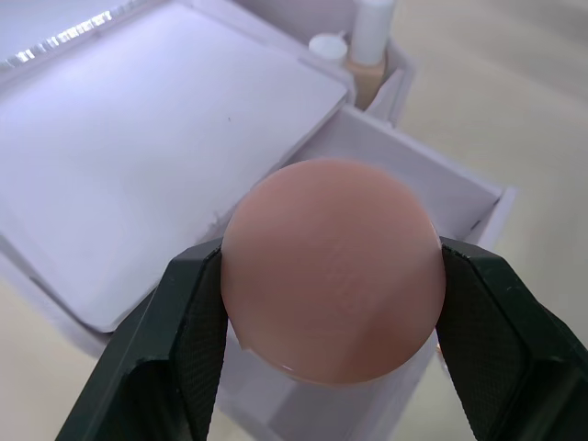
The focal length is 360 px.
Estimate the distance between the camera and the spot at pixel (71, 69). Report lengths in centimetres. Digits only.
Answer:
18.1
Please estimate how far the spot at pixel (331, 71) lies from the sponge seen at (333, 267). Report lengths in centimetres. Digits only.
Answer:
13.4
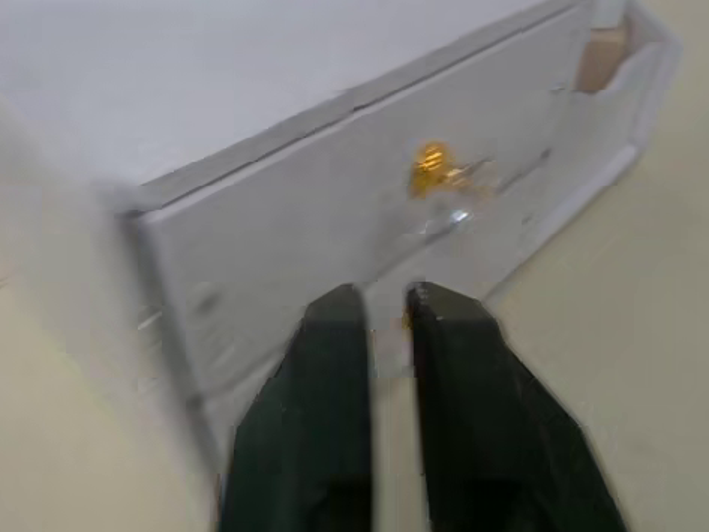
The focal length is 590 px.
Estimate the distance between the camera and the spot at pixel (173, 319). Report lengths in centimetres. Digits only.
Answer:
11.1
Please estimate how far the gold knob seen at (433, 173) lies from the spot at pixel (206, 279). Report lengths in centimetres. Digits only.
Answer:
6.8
